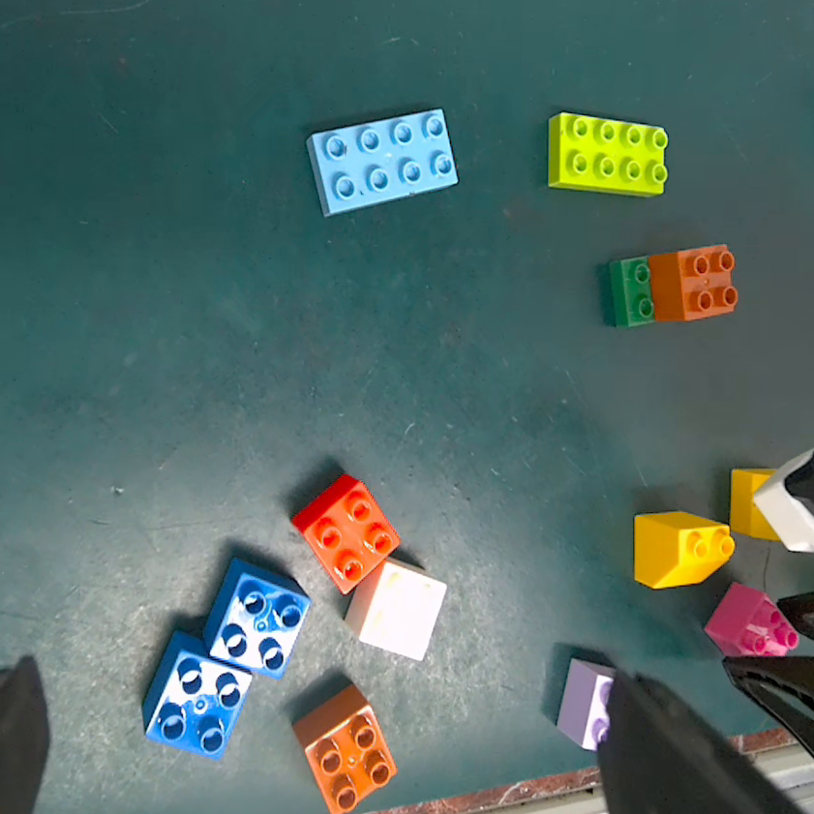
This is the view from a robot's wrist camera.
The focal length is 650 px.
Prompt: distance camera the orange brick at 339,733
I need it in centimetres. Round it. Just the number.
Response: 27

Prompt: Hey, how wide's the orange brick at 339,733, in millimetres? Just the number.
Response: 31

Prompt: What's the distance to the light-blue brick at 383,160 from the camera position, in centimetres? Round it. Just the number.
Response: 28

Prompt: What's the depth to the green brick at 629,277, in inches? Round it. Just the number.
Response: 12

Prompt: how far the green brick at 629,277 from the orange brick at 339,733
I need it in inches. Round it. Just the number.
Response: 9

